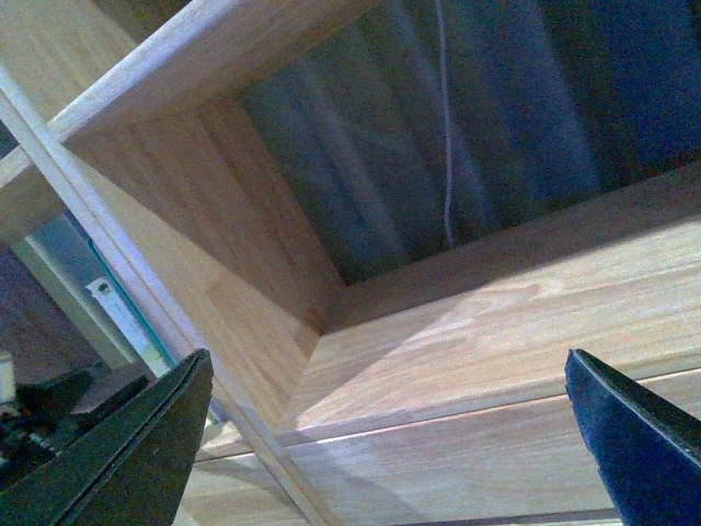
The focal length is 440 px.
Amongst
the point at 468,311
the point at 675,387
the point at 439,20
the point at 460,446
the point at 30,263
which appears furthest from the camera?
the point at 30,263

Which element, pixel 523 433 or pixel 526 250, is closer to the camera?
pixel 523 433

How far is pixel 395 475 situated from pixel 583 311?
0.748ft

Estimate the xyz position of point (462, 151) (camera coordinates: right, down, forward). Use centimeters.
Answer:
(17.3, -17.9, 66.9)

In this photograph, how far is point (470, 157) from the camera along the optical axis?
671 mm

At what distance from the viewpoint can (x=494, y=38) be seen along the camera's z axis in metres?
0.589

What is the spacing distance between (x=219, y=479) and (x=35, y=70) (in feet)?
1.452

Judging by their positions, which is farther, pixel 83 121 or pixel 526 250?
pixel 526 250

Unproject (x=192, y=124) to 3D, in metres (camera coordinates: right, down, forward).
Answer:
(-0.180, -0.163, 0.493)

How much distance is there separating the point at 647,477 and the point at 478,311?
383mm

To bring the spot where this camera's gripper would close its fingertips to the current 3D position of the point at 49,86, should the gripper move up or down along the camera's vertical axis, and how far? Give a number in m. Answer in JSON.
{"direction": "up", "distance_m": 0.170}

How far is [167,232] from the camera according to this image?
1.334ft

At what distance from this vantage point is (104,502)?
0.208 ft

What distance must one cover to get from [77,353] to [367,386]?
0.756m

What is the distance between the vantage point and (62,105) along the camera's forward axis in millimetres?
354

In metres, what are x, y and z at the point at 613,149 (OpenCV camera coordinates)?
(0.376, -0.169, 0.616)

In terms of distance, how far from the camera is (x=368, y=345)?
0.502m

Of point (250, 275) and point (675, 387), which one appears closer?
point (675, 387)

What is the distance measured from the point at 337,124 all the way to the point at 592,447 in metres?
0.671

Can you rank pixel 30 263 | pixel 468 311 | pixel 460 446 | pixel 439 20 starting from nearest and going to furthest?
pixel 460 446, pixel 468 311, pixel 439 20, pixel 30 263

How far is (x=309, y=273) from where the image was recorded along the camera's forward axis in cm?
61.3

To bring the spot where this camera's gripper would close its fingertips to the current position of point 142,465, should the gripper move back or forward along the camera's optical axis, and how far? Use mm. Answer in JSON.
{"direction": "back", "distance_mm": 28}

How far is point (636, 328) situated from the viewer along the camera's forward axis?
1.066ft

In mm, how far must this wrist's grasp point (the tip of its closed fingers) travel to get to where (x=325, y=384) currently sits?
391

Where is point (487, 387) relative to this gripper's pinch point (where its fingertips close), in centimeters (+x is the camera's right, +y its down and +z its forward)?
(10.3, 7.3, 24.8)

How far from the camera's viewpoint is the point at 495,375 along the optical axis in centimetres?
35.6

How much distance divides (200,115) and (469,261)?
0.375 meters
